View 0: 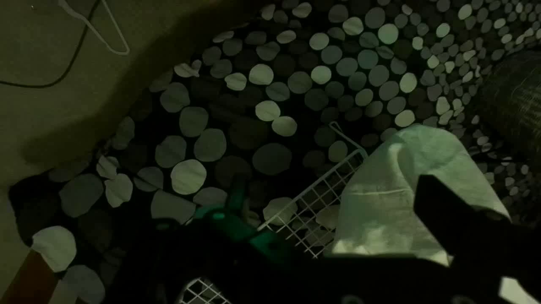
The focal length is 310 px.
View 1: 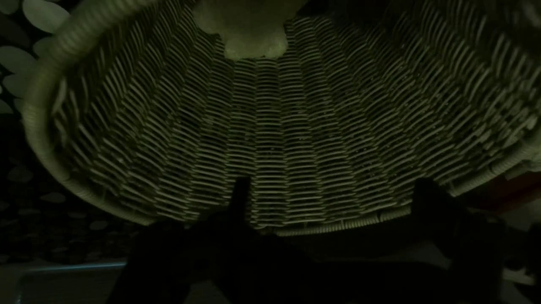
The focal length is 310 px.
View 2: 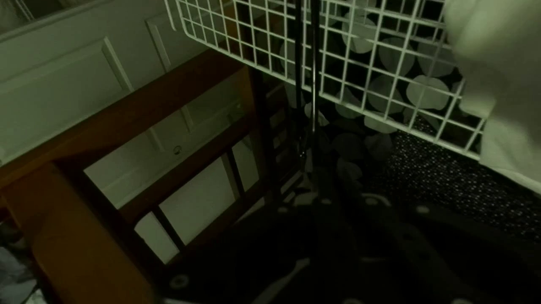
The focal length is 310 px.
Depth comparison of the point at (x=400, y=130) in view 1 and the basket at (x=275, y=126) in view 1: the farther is the basket at (x=275, y=126) in view 1.
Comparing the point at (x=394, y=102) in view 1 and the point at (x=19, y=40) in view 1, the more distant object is the point at (x=19, y=40) in view 1.
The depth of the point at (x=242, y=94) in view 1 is 345 mm.
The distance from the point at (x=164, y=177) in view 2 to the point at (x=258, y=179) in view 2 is 509 mm.
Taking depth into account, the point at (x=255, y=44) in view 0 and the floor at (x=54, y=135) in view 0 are 742 mm apart.
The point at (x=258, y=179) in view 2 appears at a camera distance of 1336 mm.
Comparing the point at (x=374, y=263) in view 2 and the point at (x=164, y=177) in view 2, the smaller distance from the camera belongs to the point at (x=374, y=263) in view 2.
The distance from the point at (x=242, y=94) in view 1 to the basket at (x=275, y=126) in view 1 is 53 mm.
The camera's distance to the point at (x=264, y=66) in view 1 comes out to 364 mm.
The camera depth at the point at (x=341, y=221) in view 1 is 286 mm.
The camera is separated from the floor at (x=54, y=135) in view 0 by 991 mm.
